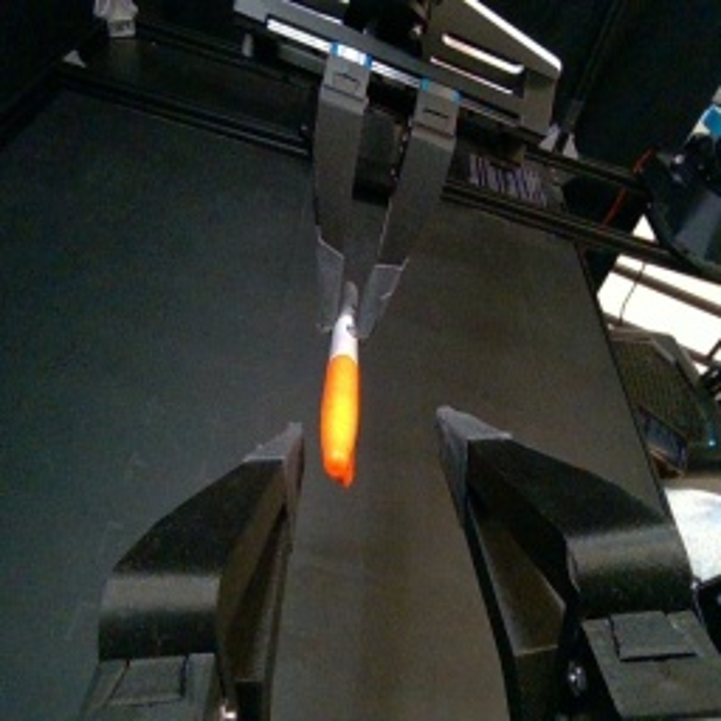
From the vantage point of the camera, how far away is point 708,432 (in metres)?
0.753

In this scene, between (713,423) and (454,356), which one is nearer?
(454,356)

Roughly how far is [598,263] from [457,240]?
49.3 cm

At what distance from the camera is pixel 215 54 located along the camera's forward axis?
70.2cm

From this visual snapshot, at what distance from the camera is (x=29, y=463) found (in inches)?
12.46

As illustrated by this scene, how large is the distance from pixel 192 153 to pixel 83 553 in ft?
1.305

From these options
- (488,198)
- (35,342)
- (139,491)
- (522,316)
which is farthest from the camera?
(488,198)

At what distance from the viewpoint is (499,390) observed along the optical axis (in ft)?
1.511

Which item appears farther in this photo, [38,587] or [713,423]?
[713,423]

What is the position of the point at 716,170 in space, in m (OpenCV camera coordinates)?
(0.514, -0.210, 0.627)

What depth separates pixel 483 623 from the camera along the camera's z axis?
1.087 feet

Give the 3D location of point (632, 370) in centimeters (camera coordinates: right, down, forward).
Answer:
(49.9, 0.6, 79.8)

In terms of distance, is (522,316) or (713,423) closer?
(522,316)

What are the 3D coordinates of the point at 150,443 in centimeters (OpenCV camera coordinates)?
(-16.4, 4.6, 34.5)

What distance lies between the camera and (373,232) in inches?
21.77

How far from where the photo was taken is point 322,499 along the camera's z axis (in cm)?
35.3

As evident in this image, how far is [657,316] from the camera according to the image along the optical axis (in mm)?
1335

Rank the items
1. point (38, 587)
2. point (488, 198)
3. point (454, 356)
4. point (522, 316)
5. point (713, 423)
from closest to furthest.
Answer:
point (38, 587)
point (454, 356)
point (522, 316)
point (488, 198)
point (713, 423)

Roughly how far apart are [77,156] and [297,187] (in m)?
0.254

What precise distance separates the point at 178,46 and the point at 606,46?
668 mm

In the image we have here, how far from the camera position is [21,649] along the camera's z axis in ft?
0.855

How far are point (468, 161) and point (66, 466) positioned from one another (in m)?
0.632
